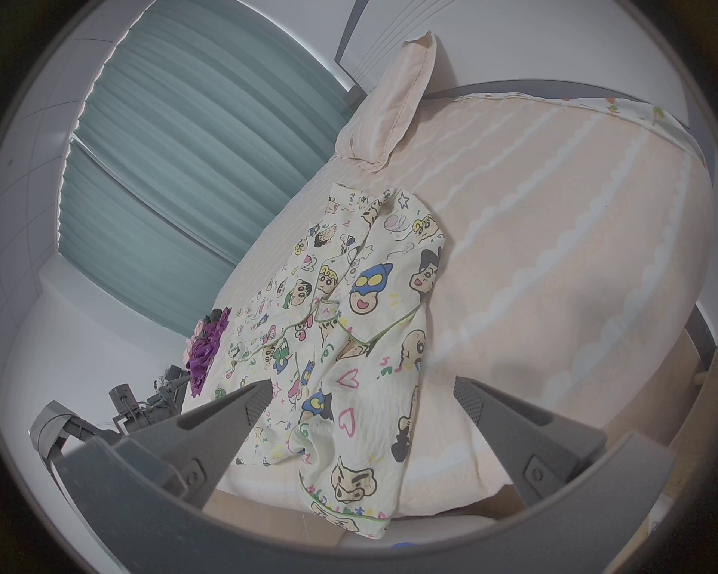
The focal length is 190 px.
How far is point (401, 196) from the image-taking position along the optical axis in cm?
26.3

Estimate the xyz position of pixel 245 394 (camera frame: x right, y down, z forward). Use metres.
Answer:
(-0.048, 0.045, 0.068)

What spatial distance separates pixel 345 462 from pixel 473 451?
0.10 meters

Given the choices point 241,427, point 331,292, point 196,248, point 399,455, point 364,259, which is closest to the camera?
point 241,427

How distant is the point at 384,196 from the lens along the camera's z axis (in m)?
0.27

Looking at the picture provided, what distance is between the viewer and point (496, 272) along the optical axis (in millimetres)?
147

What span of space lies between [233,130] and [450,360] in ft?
5.91

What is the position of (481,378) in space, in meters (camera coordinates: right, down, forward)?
(0.090, 0.066, 0.119)

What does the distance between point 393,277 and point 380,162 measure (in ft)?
1.33

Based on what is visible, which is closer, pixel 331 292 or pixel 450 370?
pixel 450 370

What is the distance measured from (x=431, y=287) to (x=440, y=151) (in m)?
0.29

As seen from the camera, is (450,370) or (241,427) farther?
(450,370)

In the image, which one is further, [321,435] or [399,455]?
[321,435]

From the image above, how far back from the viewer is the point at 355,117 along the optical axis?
0.69 m

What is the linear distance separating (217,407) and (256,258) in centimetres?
100.5

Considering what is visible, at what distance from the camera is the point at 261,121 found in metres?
1.04

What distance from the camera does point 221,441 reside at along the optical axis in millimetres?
47

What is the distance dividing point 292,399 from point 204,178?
1796mm

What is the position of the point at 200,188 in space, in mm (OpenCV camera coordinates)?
(-1292, -814, 1191)

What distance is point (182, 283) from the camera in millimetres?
1607

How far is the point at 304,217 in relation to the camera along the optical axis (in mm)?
655

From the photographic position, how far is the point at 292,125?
3.688 feet

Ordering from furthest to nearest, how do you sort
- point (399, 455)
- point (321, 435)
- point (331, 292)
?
point (331, 292), point (321, 435), point (399, 455)
